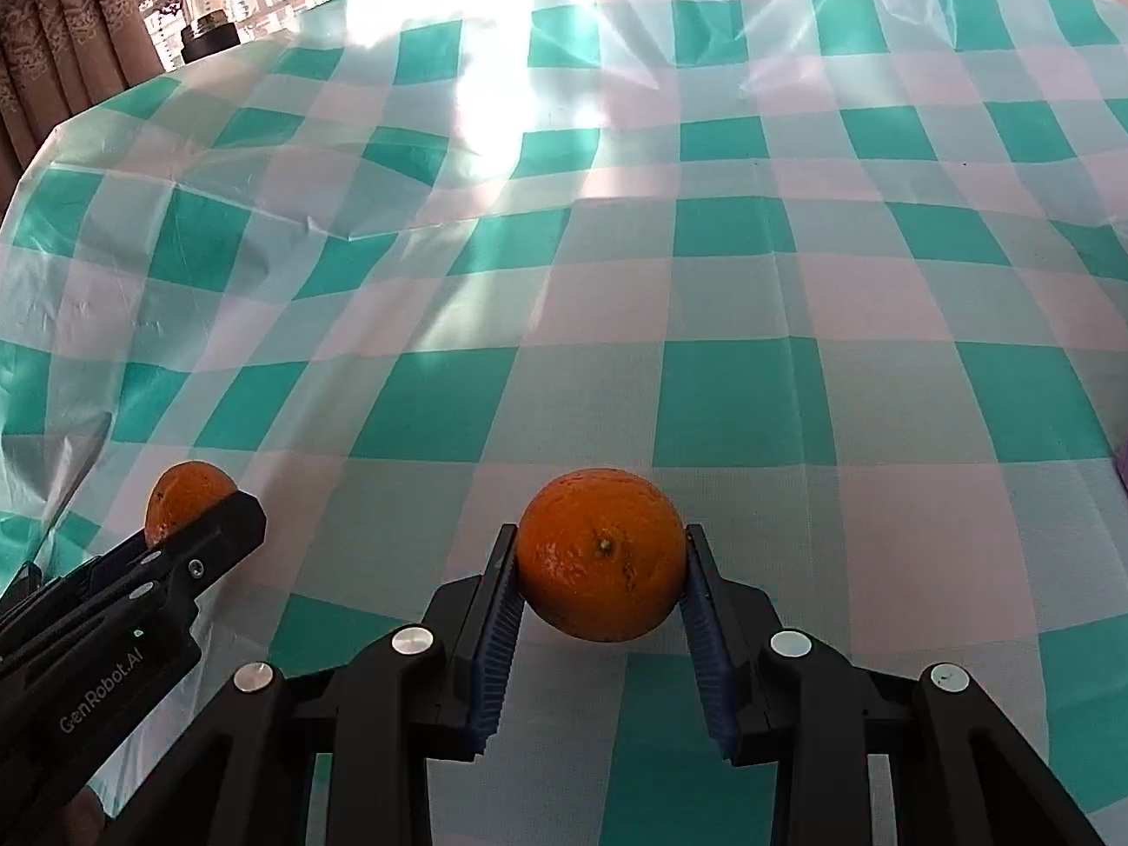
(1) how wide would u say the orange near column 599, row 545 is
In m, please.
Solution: 0.035
